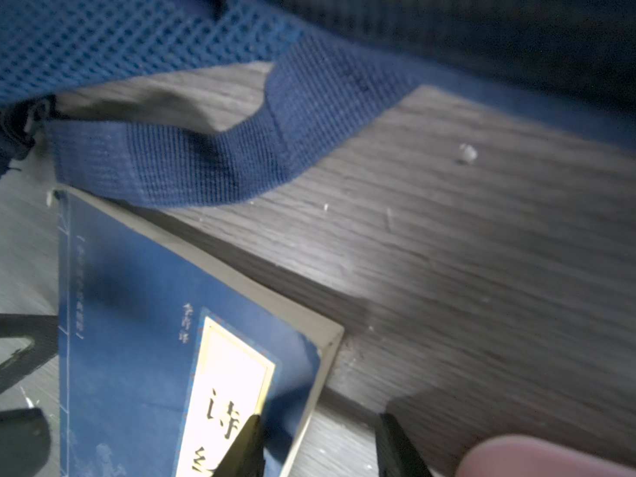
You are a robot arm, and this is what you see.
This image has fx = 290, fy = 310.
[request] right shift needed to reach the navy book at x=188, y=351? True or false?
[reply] False.
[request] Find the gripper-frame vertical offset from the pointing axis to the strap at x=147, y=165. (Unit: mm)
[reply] 72 mm up.
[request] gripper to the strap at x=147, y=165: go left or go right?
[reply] Left.
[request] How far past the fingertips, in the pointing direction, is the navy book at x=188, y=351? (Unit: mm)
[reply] Roughly 16 mm.
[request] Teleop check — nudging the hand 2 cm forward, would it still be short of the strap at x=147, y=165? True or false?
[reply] True.
